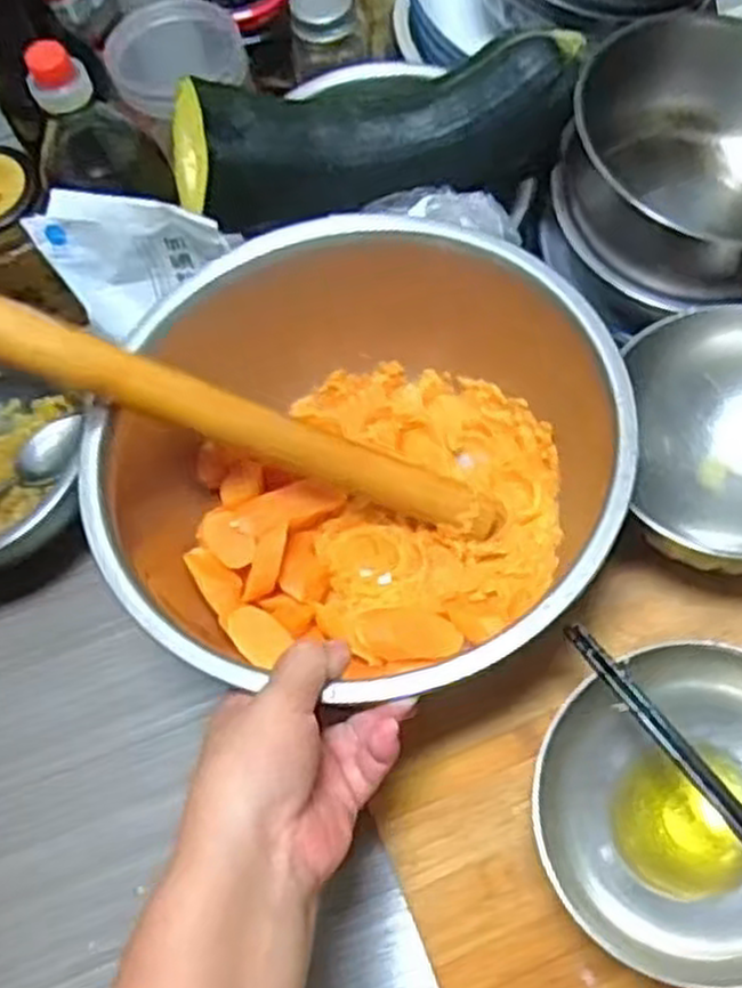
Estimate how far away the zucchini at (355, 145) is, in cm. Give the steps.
Edges: (172, 165), (571, 109)
Actual span ≈ 23.1 cm
Span in the image = √((571 − 172)² + (165 − 109)²) = 403 px
Focal length ≈ 920 px
Distance = focal length × actual span / span in the image = 920 × 23.1 / 403 = 52.7 cm
